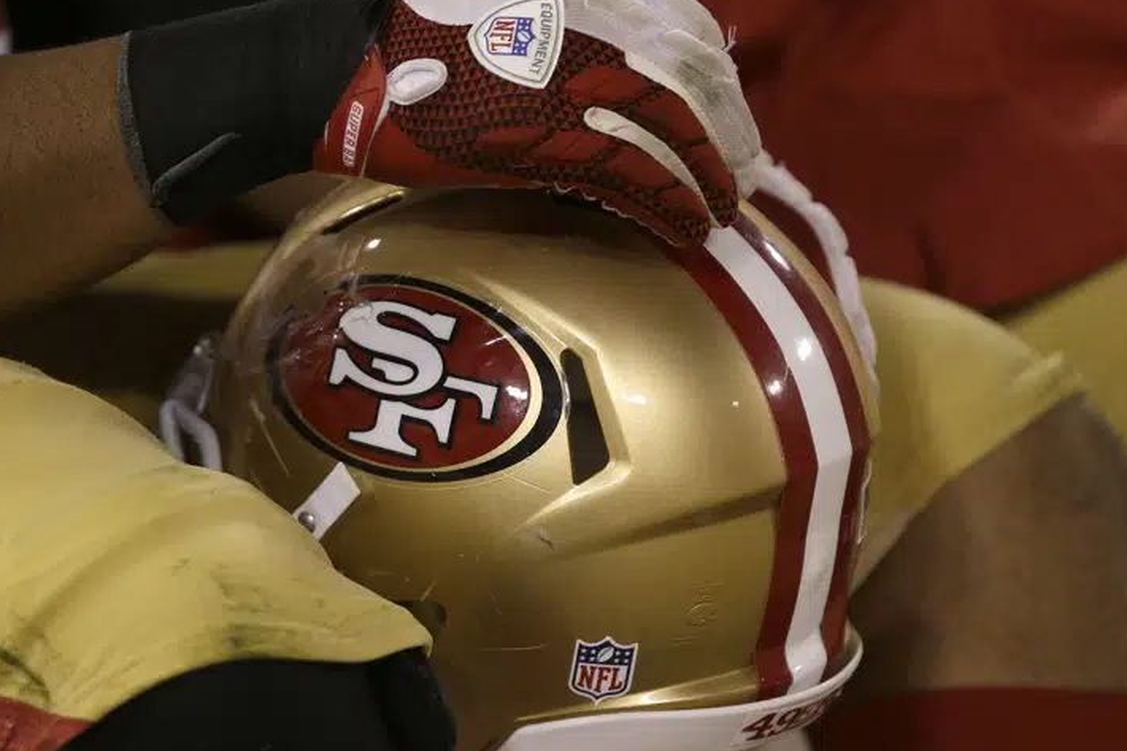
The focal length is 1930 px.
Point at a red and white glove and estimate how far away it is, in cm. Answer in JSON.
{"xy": [553, 88], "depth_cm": 71.1}
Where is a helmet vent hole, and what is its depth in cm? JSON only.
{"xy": [583, 421], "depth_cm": 75.9}
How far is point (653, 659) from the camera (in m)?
0.776
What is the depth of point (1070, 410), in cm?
93.3
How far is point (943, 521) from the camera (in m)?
0.922
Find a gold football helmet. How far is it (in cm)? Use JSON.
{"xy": [561, 456], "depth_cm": 75.9}
